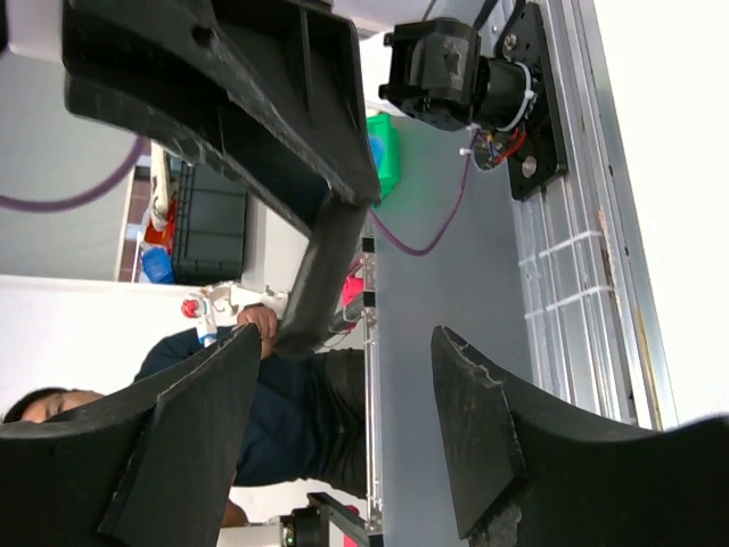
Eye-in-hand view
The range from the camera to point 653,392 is 31 centimeters.
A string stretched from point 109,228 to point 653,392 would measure 269 centimeters.
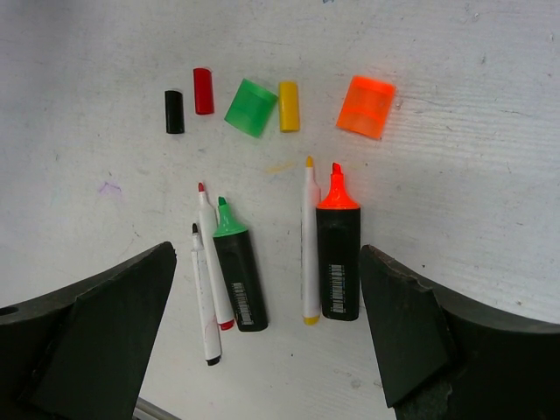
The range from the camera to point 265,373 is 26 centimeters.
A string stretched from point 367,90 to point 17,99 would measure 33 centimeters.
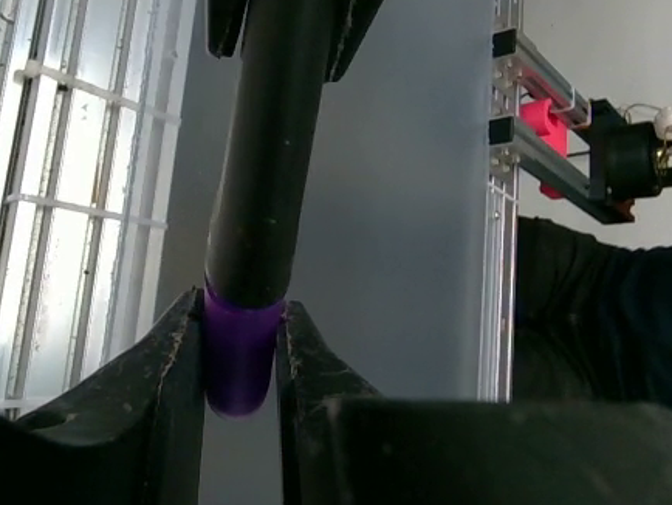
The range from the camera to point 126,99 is 34 centimeters.
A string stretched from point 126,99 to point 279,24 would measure 28 centimeters.
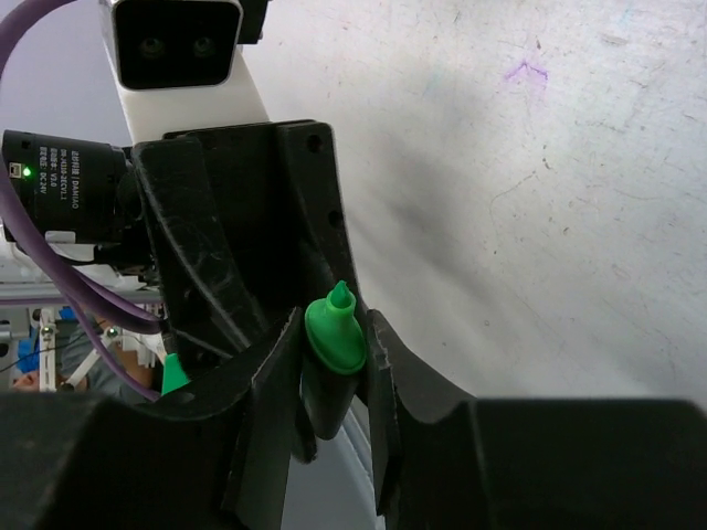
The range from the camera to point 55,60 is 58 centimeters.
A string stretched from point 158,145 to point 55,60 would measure 60 centimeters.
